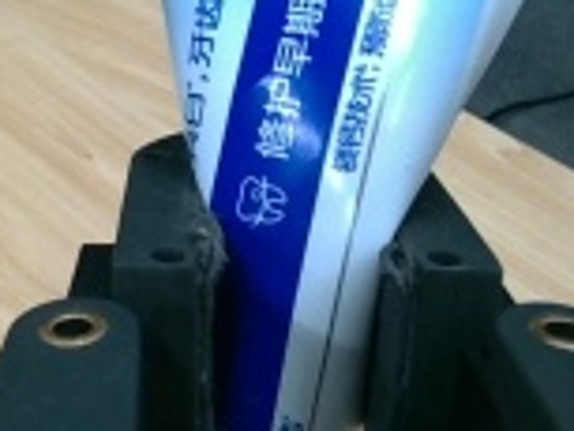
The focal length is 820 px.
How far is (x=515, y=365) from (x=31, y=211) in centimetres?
34.9

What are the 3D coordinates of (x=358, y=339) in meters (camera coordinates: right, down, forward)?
(0.007, 0.013, 0.086)

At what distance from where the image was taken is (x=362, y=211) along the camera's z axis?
8.2 centimetres

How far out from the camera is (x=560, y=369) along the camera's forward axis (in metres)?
0.072

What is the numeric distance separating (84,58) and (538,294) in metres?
0.282

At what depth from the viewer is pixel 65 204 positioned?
39.6 cm

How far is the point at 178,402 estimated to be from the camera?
81 mm

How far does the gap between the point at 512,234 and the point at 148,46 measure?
0.236m

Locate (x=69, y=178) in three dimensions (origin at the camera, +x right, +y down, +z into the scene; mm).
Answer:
(-112, -19, 407)

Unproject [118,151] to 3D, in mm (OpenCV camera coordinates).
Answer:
(-90, -34, 424)

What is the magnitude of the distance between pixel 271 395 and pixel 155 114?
37.5cm

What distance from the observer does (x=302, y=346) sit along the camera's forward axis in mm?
85

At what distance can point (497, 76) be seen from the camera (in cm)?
158.4

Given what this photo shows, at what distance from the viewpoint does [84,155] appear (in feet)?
1.375

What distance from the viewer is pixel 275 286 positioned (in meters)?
0.085

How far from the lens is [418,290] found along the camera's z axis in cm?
7.8

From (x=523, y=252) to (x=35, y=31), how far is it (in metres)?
0.309
